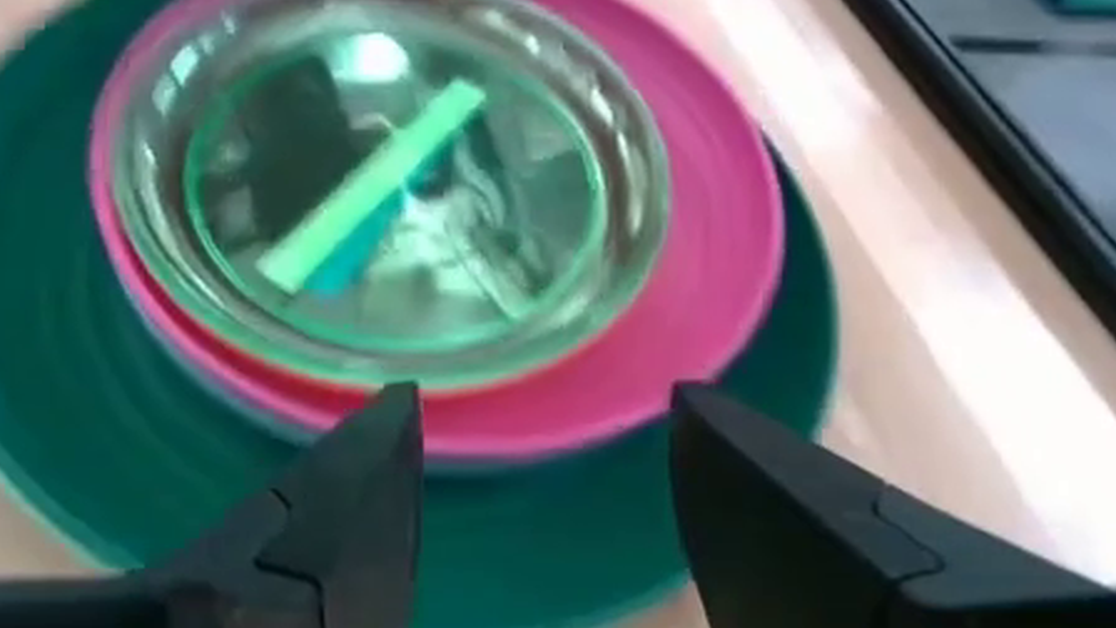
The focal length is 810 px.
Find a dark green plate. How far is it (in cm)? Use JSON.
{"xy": [16, 350], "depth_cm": 18.7}
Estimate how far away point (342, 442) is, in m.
0.085
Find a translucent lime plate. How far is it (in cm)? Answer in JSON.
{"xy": [389, 175], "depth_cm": 23.7}
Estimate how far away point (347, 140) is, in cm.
24.4
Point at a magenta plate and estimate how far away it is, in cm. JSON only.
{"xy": [713, 175], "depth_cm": 24.0}
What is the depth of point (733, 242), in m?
0.223
